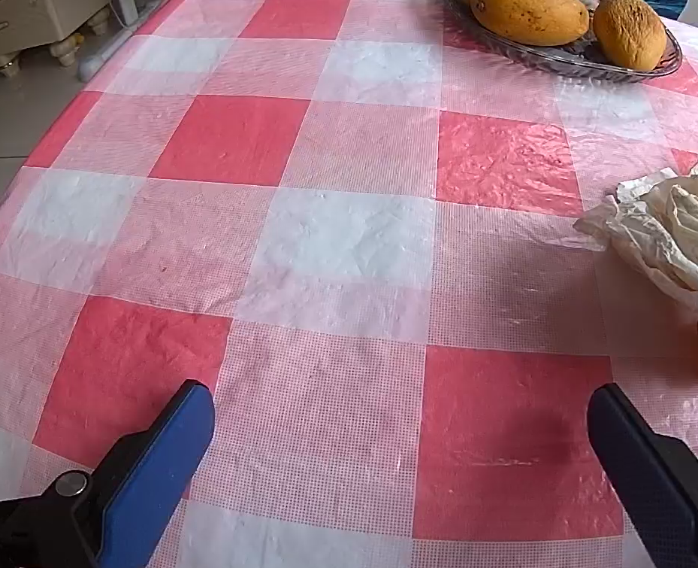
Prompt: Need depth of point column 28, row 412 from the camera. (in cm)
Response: 11.6cm

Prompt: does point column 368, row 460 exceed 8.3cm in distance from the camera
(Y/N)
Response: Y

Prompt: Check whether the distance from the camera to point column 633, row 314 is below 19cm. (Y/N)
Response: Y

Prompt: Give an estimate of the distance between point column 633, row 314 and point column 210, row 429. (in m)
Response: 0.130m

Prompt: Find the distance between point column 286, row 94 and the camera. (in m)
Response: 0.194m

